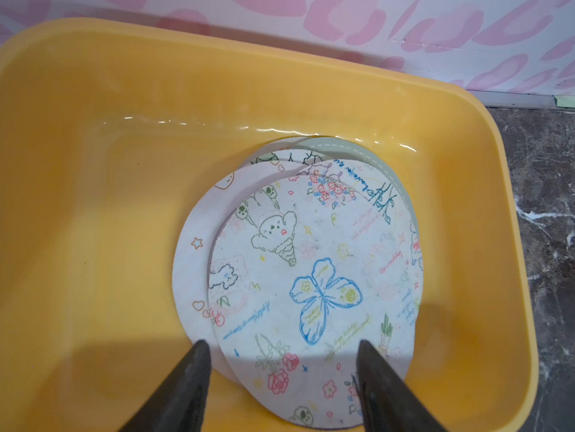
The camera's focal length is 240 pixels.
Input: Work out how far point x=512, y=228 is from the camera's viewpoint. Report lengths in millimetres.
Output: 198 mm
Input: So which is further, point x=516, y=142 or point x=415, y=210?
Output: point x=516, y=142
Input: Guess how far point x=331, y=394 is from the lens. Report lengths in millimetres.
Output: 181 mm
Input: Need depth of point x=452, y=274 from the camera. Report lengths in millimetres.
Output: 243 mm
